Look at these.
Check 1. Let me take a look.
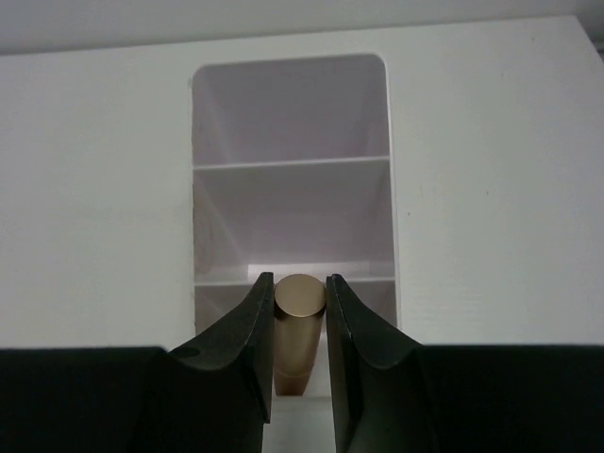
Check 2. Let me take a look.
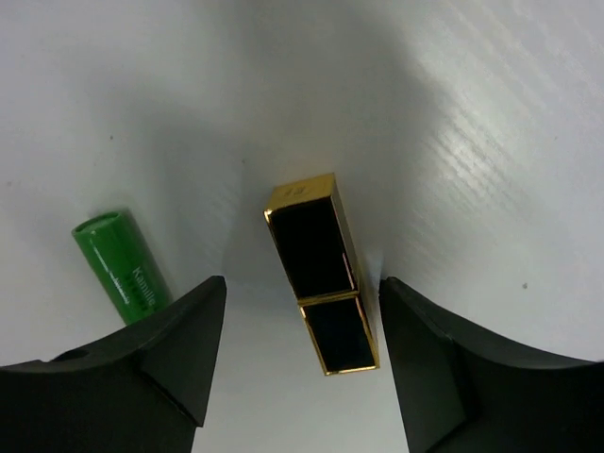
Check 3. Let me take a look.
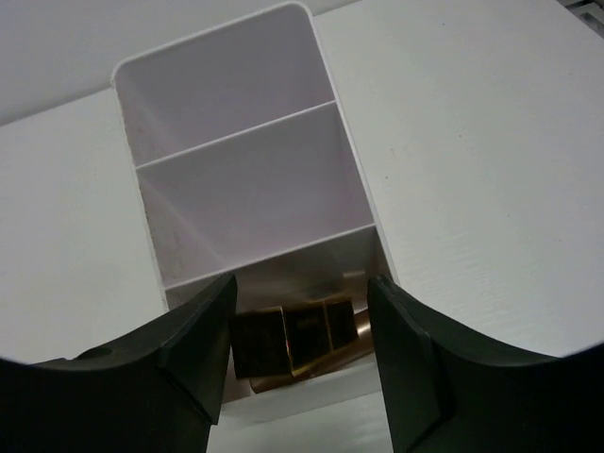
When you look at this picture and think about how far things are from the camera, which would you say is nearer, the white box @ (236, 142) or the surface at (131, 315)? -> the white box @ (236, 142)
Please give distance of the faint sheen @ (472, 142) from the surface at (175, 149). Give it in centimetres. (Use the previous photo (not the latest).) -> 10.3 centimeters
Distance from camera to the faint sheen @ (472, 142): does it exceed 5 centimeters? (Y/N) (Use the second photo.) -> Y
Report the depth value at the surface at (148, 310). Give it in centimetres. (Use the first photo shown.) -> 26.1 centimeters
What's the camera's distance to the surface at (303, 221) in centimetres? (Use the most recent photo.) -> 22.5 centimeters
